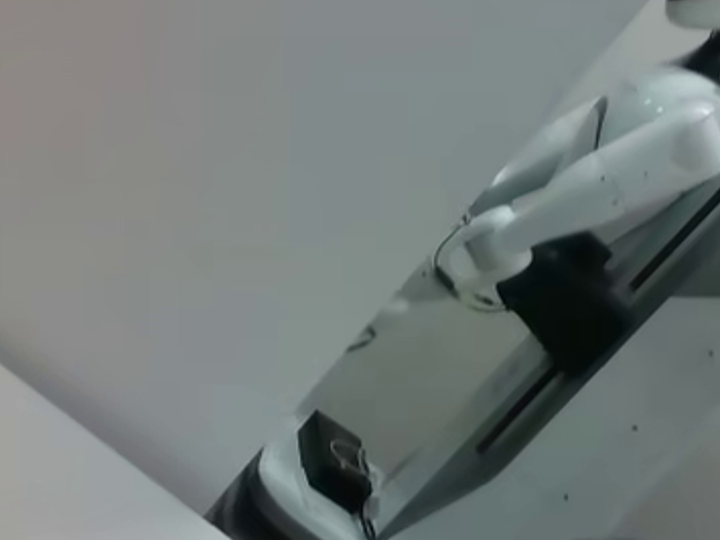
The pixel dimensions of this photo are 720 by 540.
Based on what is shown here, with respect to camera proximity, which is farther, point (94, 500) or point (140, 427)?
point (140, 427)

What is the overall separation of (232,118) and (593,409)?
1.377 m

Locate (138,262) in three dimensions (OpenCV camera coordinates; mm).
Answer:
(-126, -4, 700)

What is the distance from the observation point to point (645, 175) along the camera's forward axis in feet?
5.798

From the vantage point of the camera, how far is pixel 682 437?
194.2cm

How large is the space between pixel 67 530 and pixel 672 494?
223.5 centimetres

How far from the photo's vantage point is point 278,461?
2064mm

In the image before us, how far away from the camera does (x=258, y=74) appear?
2.199 feet

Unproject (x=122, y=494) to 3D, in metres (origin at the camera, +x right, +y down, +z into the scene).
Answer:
(-0.130, 0.123, 0.669)

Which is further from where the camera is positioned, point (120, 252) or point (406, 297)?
point (406, 297)

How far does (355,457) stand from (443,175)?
5.014ft

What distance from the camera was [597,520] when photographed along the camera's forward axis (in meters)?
1.995

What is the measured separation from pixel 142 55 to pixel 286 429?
5.214ft

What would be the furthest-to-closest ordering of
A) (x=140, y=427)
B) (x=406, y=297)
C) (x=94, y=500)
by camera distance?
(x=406, y=297)
(x=140, y=427)
(x=94, y=500)

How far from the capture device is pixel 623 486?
77.71 inches

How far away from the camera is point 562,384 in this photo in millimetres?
1969

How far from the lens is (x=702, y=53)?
1949 mm

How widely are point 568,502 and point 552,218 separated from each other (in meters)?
0.492

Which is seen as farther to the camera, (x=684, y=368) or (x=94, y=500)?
(x=684, y=368)

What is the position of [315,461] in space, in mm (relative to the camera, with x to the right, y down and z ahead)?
(-76, 328, 2097)

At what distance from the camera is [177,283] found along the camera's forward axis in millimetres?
702

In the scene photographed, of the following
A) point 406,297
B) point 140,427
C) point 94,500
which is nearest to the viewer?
point 94,500

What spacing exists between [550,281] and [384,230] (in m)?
1.245
